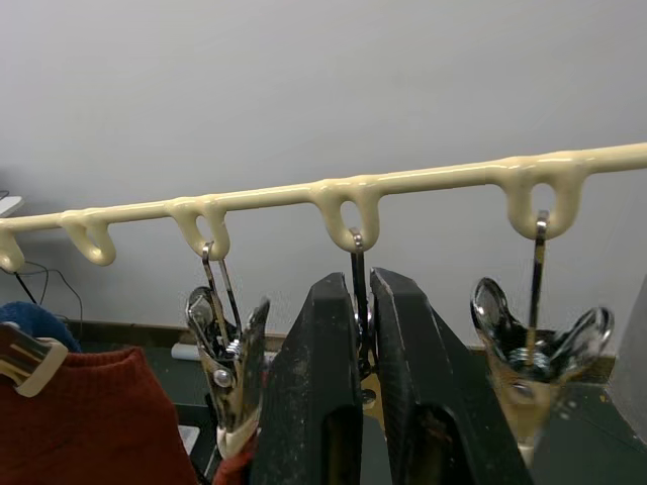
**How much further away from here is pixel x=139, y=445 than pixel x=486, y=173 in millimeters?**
107 millimeters

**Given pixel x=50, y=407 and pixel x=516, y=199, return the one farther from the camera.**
pixel x=50, y=407

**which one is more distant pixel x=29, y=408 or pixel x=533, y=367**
pixel x=29, y=408

